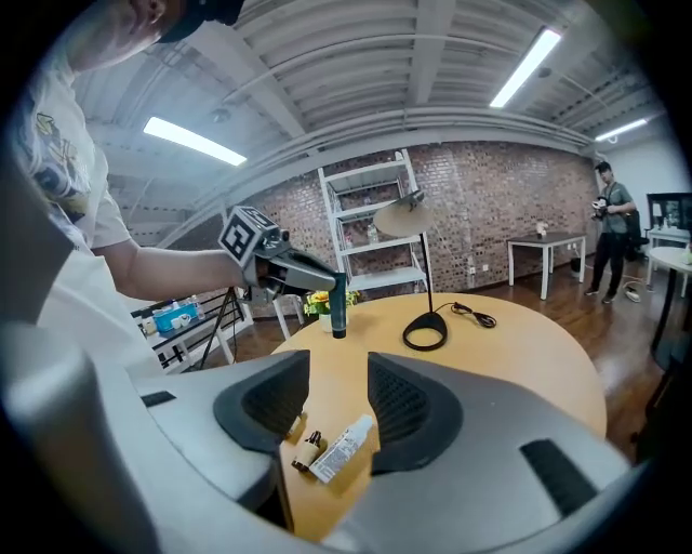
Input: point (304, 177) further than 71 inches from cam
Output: Yes.
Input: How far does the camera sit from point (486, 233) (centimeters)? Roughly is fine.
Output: 197 centimeters.
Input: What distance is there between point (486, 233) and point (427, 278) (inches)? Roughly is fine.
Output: 96 inches.
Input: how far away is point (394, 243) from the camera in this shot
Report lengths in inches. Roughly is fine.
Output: 67 inches.
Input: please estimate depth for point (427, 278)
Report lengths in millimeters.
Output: 543 millimeters.
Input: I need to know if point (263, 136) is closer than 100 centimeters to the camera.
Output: No.
